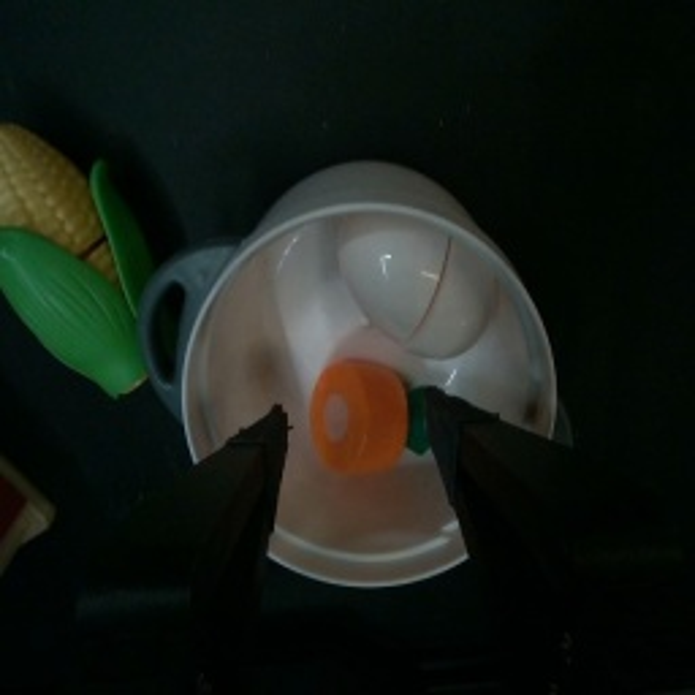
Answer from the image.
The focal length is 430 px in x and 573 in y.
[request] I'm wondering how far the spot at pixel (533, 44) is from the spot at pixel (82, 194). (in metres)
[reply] 0.153 m
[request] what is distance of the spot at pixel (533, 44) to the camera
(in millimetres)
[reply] Its depth is about 135 mm.
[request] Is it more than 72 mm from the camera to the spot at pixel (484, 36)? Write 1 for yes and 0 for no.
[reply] 1
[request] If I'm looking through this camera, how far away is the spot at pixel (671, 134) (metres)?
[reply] Around 0.144 m.
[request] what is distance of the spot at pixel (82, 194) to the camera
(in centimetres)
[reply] Somewhere near 14.3 cm.
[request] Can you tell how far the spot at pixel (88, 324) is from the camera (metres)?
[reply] Maybe 0.144 m.
